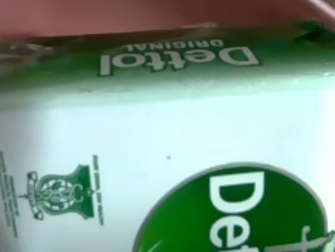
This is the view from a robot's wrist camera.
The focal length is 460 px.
Input: Could you tell me how far apart the green soap bar at (181,200) and pixel (50,3) really are?
A) 5.2 centimetres
B) 19.8 centimetres
C) 12.7 centimetres
D) 8.2 centimetres
Output: B) 19.8 centimetres
Input: Depth to pixel (107,241), please.
A) 3.0 centimetres
B) 4.4 centimetres
C) 6.4 centimetres
D) 9.4 centimetres
Output: C) 6.4 centimetres
Input: Need depth of the green soap bar at (181,200) from the camera.
A) 10.3 centimetres
B) 6.2 centimetres
C) 3.8 centimetres
Output: B) 6.2 centimetres
